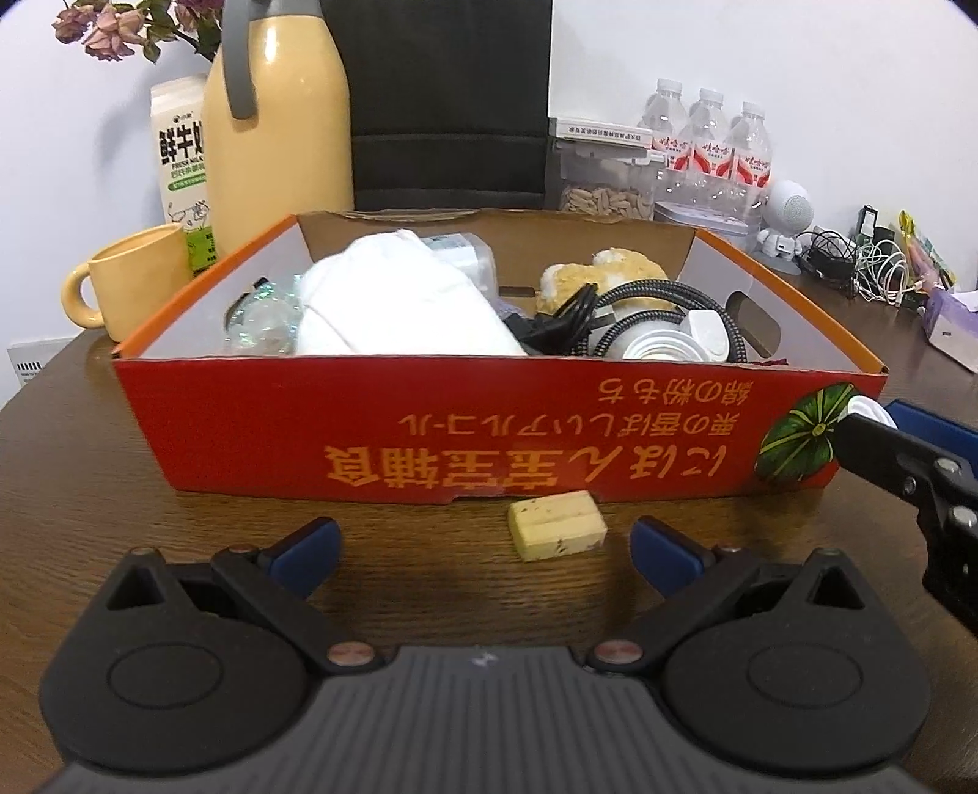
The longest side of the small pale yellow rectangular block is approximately 0.034 m.
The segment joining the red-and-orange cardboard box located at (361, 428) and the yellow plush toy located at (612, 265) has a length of 0.176 m.
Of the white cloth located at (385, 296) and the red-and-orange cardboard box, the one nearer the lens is the red-and-orange cardboard box.
